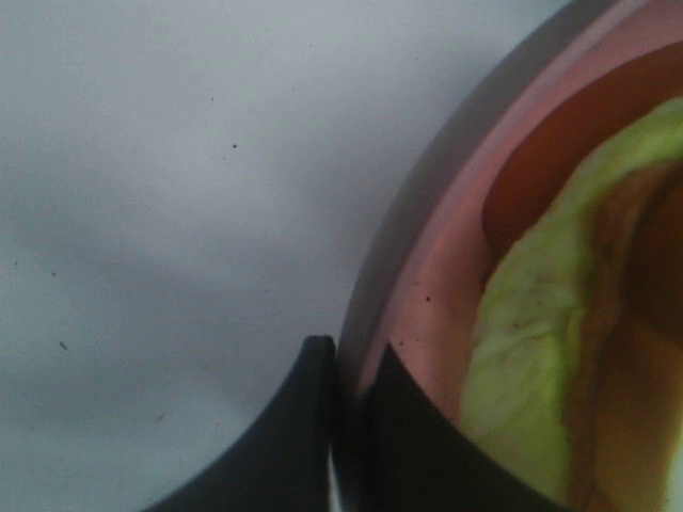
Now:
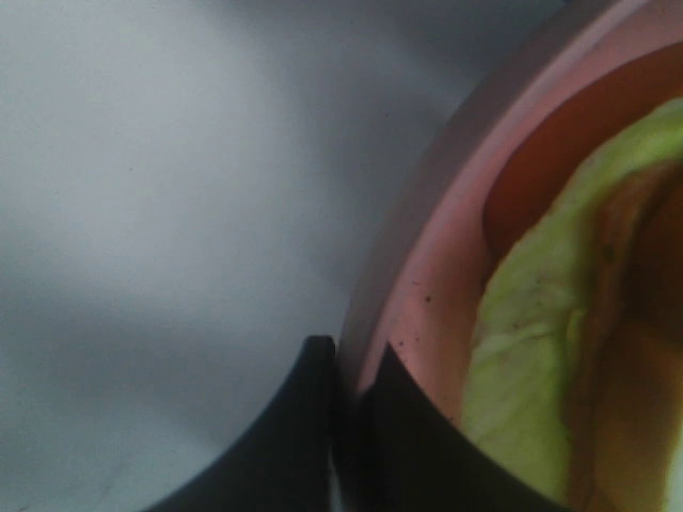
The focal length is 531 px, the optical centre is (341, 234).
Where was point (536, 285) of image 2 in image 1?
moved
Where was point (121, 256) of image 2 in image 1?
[405, 139]
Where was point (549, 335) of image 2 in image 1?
moved
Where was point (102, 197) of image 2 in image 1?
[391, 83]
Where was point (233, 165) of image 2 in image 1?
[499, 38]
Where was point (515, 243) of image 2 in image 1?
moved
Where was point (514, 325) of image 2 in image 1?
moved
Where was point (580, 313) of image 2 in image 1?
moved
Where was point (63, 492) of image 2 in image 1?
hidden
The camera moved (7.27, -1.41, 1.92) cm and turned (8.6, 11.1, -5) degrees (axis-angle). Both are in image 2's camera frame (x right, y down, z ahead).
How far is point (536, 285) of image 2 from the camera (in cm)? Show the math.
Same point in image 1: it moved, so can't triangulate
Depth ~ 12.5 cm
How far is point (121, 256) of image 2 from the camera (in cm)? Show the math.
Same point in image 1: (405, 139)
Lens distortion: small
Corrected for the turn = (405, 139) rotated by (-8.6, -11.1, 5) degrees = (306, 221)
Parallax in x = 306 - 121 = 185 px
Pixels from centre = 306 - 341 = -35 px
Depth = (focal length * move right - pixels from centre * move ahead) / parallax = (531 * 7.27 - (-35) * 1.92) / 185 = (3860.37 - (-67.2)) / 185 = 3927.57 / 185 = 21.2 cm
